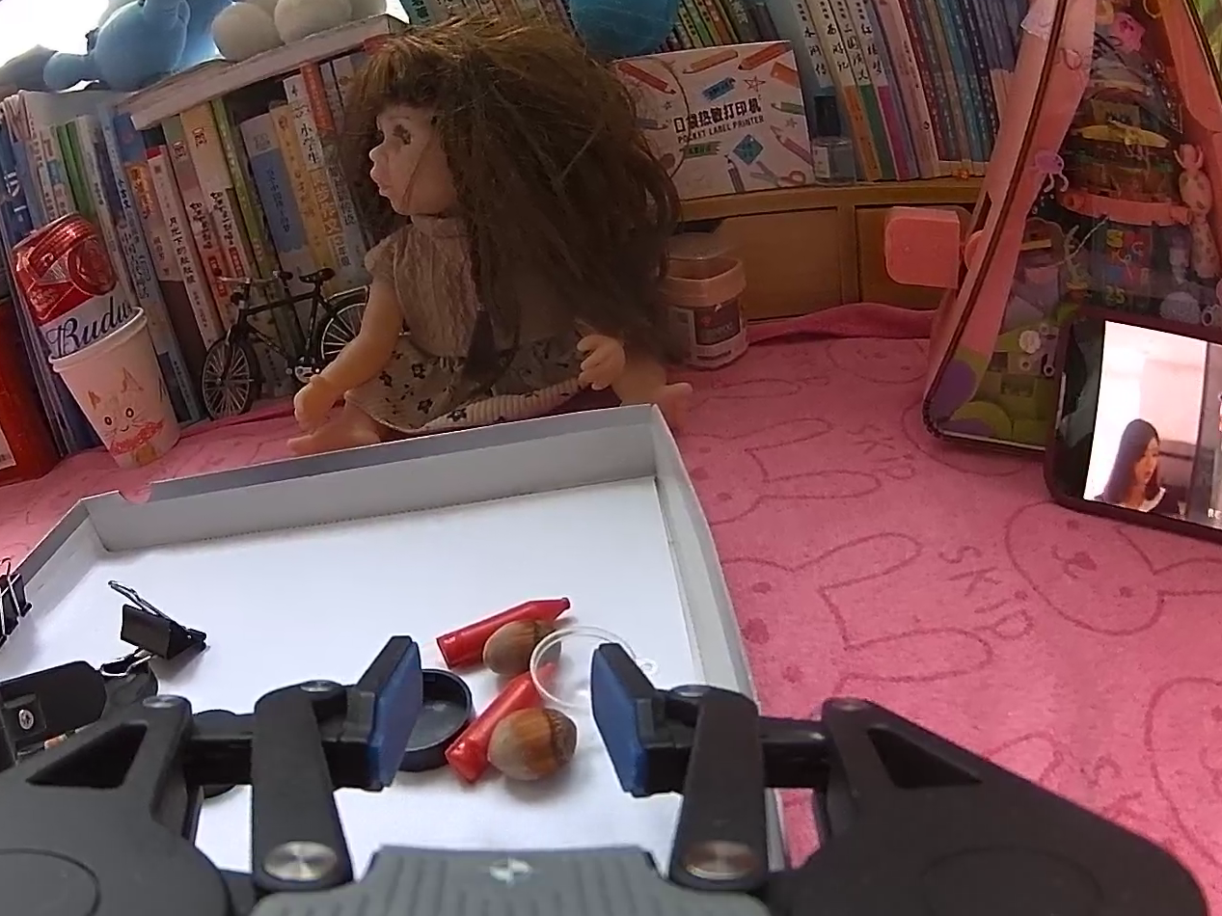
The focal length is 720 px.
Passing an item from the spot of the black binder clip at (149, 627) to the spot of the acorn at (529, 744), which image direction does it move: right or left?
right
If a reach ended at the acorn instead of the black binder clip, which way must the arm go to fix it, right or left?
left
